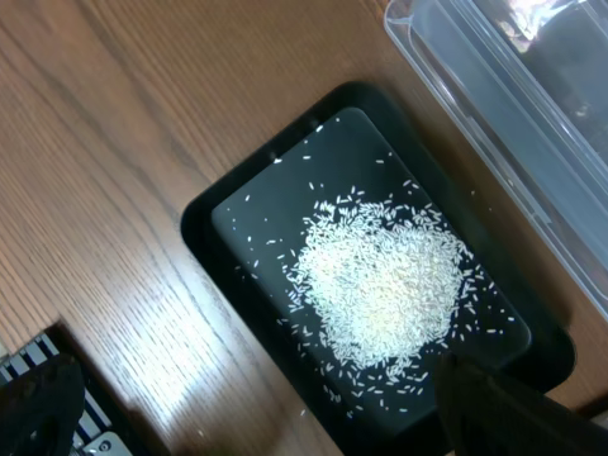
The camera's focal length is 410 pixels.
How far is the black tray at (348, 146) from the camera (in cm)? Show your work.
True size ≈ 20.4 cm
Edges: (277, 364), (474, 216)
Apparent size = sqrt((474 - 277)^2 + (364 - 216)^2) = 246 px
Distance = focal length * true size / apparent size = 410 * 20.4 / 246 = 34.0 cm
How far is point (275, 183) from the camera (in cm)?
35.1
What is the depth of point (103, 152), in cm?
37.2
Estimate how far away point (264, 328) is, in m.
0.357
